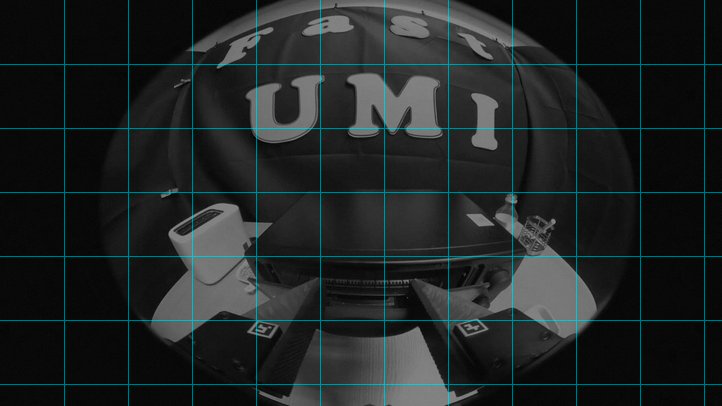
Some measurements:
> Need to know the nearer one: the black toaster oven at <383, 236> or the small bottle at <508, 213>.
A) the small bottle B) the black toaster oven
B
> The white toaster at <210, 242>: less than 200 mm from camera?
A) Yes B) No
B
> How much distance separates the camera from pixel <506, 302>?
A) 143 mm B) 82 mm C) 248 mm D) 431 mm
C
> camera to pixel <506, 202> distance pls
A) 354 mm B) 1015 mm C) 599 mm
A
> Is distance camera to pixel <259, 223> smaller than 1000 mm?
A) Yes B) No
A
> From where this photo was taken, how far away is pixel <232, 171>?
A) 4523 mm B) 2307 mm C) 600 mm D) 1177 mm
C
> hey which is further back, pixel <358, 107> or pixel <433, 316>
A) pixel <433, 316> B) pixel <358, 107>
B
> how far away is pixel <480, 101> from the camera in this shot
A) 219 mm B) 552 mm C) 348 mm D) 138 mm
B
